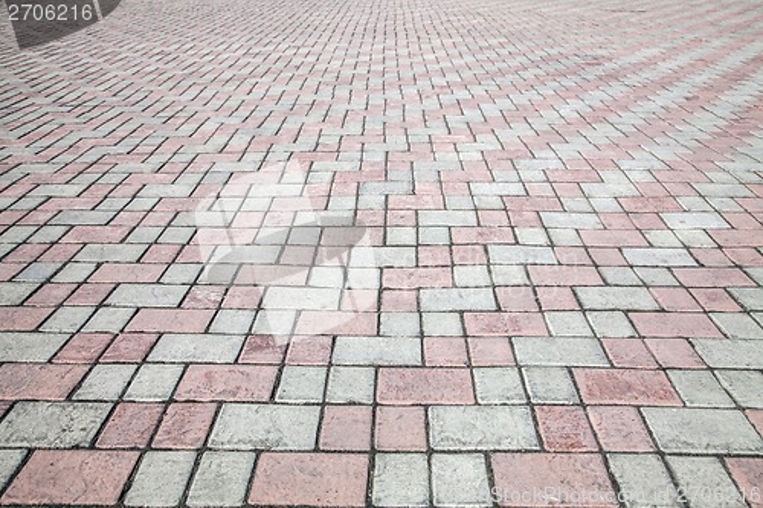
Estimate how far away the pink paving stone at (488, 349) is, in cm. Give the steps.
Endpoints: (469, 352), (512, 351)
Real span ≈ 18.3 cm
Span in the image = √((512 - 469)² + (352 - 351)²) = 43 px
Focal length ≈ 510 px
Depth = focal length · real span / span in the image = 510 · 18.3 / 43 = 217.0 cm
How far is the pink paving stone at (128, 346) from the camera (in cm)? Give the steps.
Endpoints: (99, 361), (158, 335)
Real span ≈ 27.3 cm
Span in the image = √((158 - 99)² + (361 - 335)²) = 64 px
Depth = focal length · real span / span in the image = 510 · 27.3 / 64 = 217.5 cm
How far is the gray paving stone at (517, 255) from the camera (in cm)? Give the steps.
Endpoints: (488, 254), (554, 254)
Real span ≈ 36.0 cm
Span in the image = 554 - 488 = 66 px
Depth = focal length · real span / span in the image = 510 · 36.0 / 66 = 278.2 cm
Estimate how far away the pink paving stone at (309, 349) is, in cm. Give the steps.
Endpoints: (286, 351), (331, 350)
Real span ≈ 19.1 cm
Span in the image = √((331 - 286)² + (351 - 350)²) = 45 px
Depth = focal length · real span / span in the image = 510 · 19.1 / 45 = 216.5 cm
